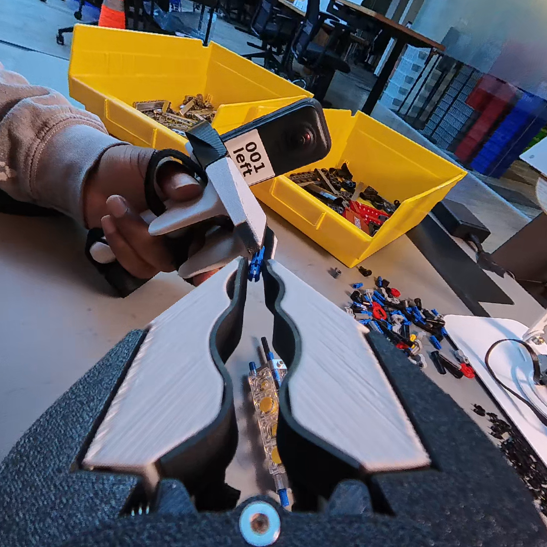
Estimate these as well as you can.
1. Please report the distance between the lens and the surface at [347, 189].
61.3 cm
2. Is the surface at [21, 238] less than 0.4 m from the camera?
yes
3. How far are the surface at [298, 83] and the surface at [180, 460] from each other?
478.3 cm
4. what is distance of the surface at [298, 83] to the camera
428.6 cm
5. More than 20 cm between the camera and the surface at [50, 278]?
yes
